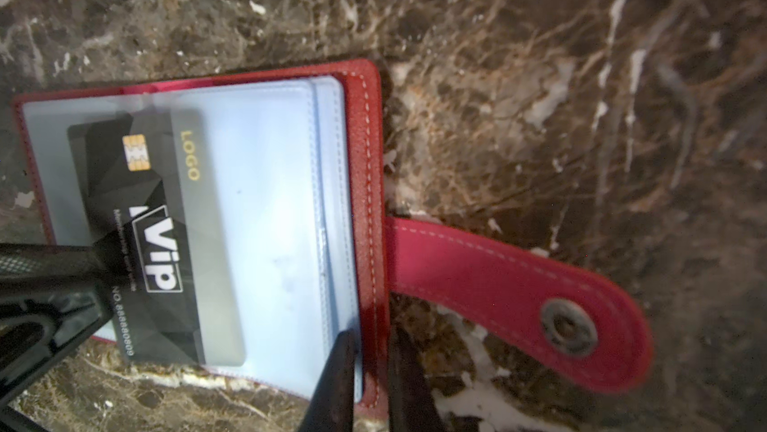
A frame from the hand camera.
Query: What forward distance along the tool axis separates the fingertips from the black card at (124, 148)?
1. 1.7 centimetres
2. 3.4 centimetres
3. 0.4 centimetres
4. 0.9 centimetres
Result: 2
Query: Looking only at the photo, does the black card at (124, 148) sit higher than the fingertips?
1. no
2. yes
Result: 2
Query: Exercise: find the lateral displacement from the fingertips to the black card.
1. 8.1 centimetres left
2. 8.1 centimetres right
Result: 1
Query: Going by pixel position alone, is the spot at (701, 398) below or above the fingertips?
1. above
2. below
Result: 2
